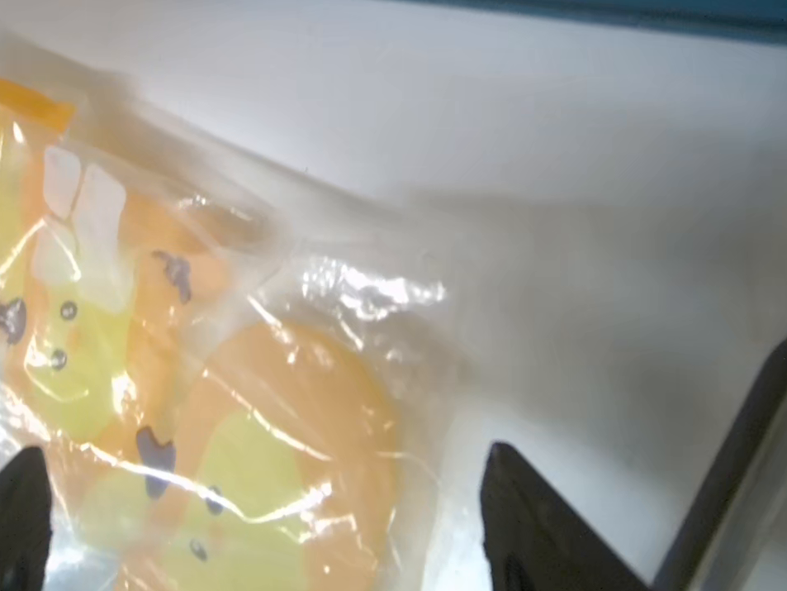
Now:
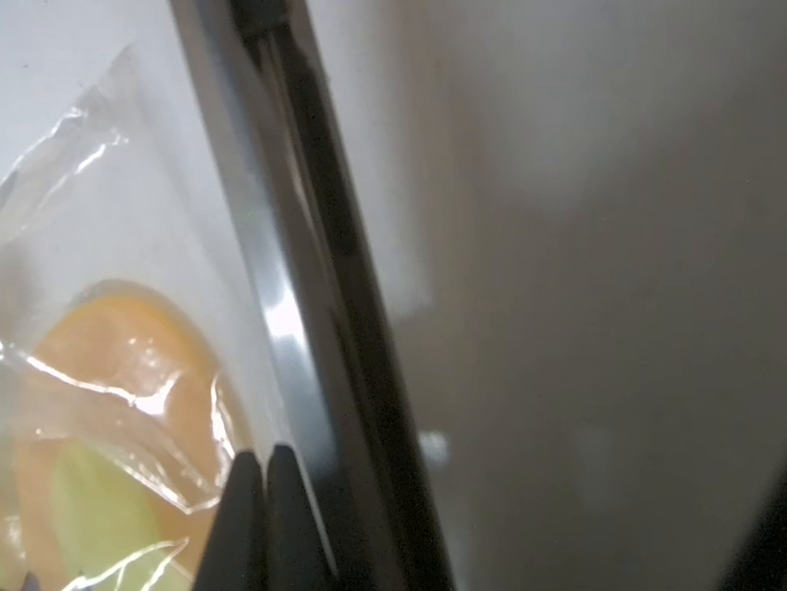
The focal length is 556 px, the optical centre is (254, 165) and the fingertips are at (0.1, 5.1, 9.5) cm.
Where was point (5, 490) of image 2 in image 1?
[183, 382]
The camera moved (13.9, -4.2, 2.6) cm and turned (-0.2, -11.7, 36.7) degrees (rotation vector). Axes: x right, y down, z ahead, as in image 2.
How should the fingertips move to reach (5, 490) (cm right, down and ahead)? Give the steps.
Same point in image 1: (183, 382)
Lens distortion: small
Without the rotation = (183, 382) rotated by (0.2, 11.7, -36.7) degrees = (435, 348)
Shift in x = 435 - 5 = 430 px
Pixels from centre = 435 - 254 = 181 px
Depth = (focal length * move right - pixels from centre * move ahead) / shift = (556 * 13.9 - 181 * 2.6) / 430 = (7728.4 - 470.6) / 430 = 7257.8 / 430 = 16.9 cm
Right of the camera: about -7.6 cm
Down from the camera: about 9.2 cm
Offset = (right, down, depth) - fingertips = (-7.6, 9.2, 16.9) - (0.1, 5.1, 9.5) = (-7.7, 4.1, 7.4) cm
Between the fingers? no
